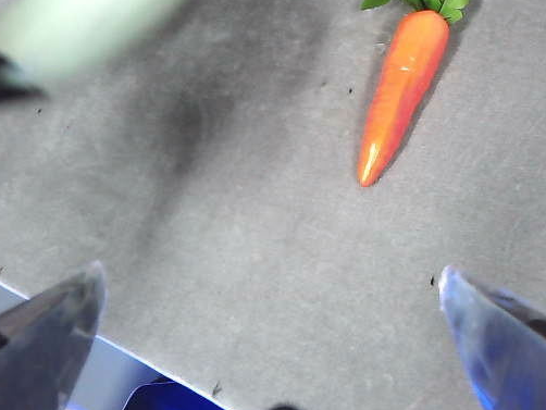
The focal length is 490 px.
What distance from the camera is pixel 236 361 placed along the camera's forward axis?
34.1cm

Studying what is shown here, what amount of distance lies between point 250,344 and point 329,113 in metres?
0.19

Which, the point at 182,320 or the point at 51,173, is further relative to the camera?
the point at 51,173

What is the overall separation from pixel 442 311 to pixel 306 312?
89 mm

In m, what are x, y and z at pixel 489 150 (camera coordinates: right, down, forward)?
(0.155, -0.039, 0.348)

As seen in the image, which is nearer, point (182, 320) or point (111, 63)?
point (182, 320)

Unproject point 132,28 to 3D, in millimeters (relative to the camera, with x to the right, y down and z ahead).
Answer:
(-139, -174, 481)

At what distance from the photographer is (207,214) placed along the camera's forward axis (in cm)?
38.7

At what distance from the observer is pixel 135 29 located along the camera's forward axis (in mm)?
479

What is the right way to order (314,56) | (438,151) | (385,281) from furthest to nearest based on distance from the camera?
1. (314,56)
2. (438,151)
3. (385,281)

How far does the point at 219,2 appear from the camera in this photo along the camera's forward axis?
465 mm

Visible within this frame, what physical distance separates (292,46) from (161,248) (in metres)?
0.21

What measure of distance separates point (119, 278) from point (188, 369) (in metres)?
0.09

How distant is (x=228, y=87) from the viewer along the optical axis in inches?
16.76

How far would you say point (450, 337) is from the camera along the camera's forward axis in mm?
313

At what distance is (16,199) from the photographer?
43.9cm

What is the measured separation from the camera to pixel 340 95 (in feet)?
1.30

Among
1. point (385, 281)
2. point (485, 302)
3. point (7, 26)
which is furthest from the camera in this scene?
point (7, 26)

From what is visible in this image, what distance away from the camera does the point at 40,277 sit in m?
0.40

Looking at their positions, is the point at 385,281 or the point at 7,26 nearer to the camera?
the point at 385,281

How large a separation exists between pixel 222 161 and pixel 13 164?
205 mm

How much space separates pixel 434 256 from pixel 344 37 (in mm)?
202

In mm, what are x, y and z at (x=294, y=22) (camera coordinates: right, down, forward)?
(19, -164, 435)
